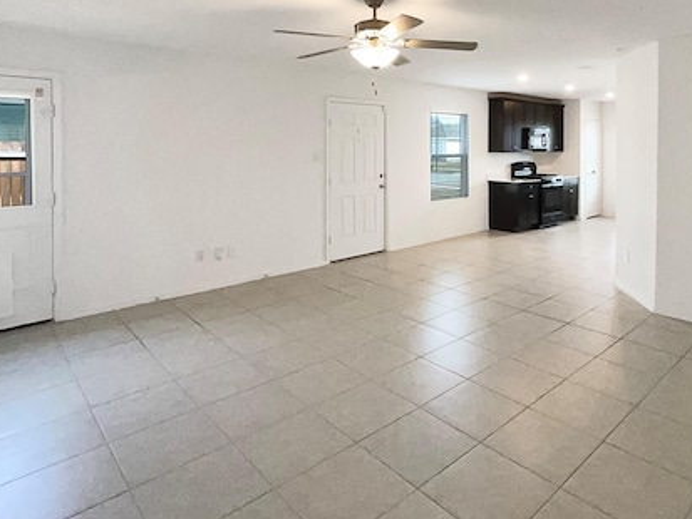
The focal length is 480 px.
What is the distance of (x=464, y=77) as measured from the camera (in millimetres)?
6262

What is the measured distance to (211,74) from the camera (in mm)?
5152

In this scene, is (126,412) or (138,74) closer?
(126,412)

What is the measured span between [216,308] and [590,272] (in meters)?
4.21

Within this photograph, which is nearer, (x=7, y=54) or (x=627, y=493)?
(x=627, y=493)

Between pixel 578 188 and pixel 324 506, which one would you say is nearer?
pixel 324 506

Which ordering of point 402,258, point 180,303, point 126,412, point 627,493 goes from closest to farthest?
point 627,493, point 126,412, point 180,303, point 402,258

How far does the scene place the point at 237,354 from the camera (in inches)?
148

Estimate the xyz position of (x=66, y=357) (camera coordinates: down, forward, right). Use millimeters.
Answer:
(696, 3936, -2007)

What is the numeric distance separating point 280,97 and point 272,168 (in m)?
0.82

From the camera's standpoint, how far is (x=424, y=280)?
5.45 m

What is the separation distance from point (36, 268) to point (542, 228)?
7175mm

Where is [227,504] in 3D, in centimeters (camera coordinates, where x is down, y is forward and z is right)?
(103, 220, -48)

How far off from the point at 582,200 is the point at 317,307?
6813 millimetres

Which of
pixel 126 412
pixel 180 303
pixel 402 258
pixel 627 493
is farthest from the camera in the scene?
pixel 402 258

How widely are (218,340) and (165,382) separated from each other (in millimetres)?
700

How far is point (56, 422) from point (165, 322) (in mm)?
1594

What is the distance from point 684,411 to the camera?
252 cm

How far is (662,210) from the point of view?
3866 mm

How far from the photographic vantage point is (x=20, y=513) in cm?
228

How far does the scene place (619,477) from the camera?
2075 mm

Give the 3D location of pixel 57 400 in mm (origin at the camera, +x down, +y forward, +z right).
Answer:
(833, 3258, -1695)

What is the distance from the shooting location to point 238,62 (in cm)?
530
